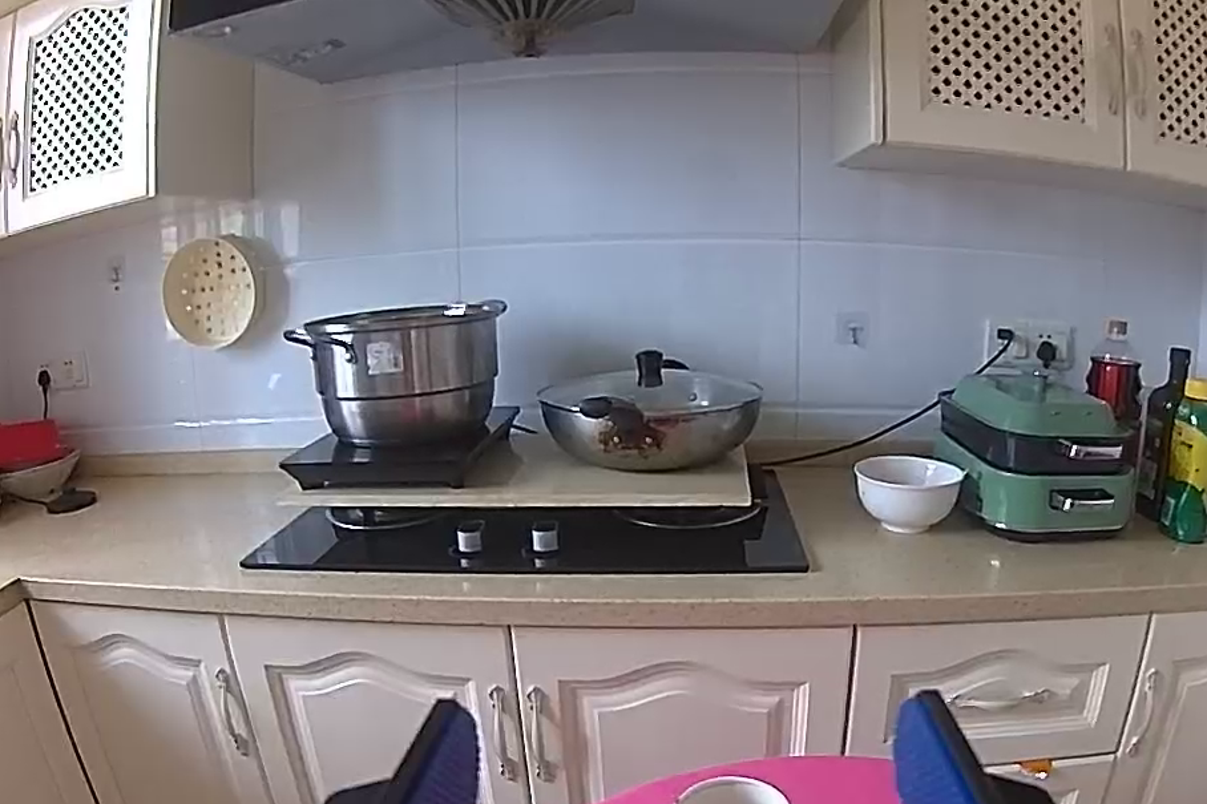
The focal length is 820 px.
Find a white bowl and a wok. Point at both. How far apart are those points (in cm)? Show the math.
White bowl: at (908, 491), depth ≈ 104.0 cm
Wok: at (650, 415), depth ≈ 100.4 cm
Offset in the image plane ≈ 34.6 cm
Depth offset = 104.0 - 100.4 = 3.6 cm
Total distance = √(offset in the image plane² + depth offset²) = √(34.6² + 3.6²) = 34.8 cm
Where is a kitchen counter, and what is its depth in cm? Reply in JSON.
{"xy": [170, 530], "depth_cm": 112.3}
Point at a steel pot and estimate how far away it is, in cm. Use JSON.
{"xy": [402, 375], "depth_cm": 103.0}
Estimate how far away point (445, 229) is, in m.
1.328
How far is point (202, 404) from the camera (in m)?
1.429
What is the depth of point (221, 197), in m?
1.201
